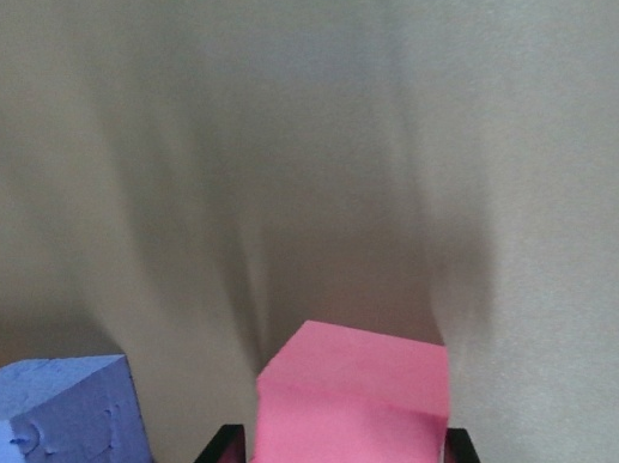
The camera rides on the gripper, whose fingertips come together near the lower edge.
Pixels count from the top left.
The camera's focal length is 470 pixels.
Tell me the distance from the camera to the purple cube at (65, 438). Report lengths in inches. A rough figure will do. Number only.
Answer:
7
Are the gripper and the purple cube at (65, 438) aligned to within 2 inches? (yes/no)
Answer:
No
